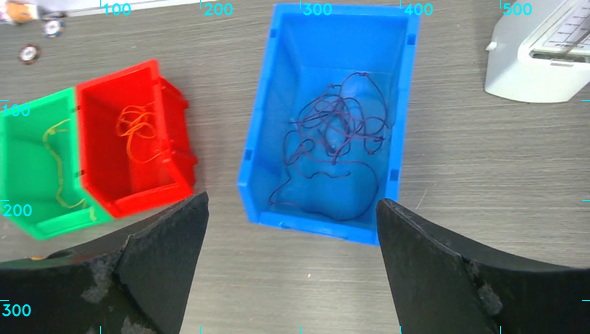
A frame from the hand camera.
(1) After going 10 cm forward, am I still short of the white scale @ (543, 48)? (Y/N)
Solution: Y
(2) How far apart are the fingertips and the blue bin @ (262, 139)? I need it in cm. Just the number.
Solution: 17.4
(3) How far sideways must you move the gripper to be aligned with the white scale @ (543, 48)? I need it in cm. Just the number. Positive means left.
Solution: -25.4
